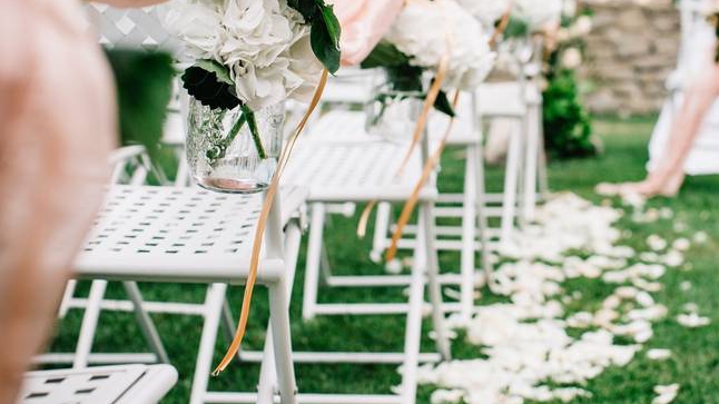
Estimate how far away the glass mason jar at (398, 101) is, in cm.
277.9
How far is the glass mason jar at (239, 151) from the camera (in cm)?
177.5
